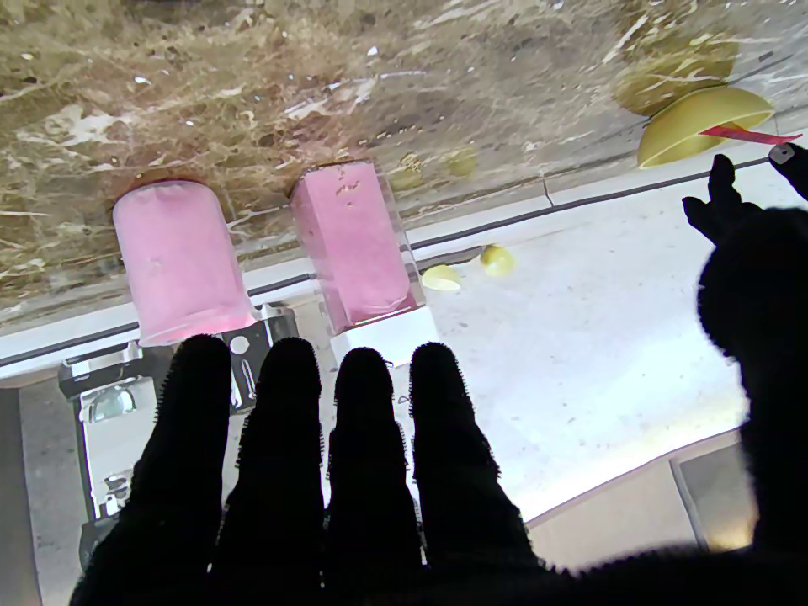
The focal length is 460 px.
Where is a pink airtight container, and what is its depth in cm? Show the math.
Location: (188, 291)
Edge pixels: (126, 271), (232, 248)
Size in the image = sqrt((232 - 126)**2 + (271 - 248)**2) = 108 px
Physical size ~ 5.6 cm
Distance from the camera = focal length * physical size / size in the image = 460 * 5.6 / 108 = 23.9 cm
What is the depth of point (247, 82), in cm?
18.4
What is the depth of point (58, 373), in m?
0.479
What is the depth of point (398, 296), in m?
0.293
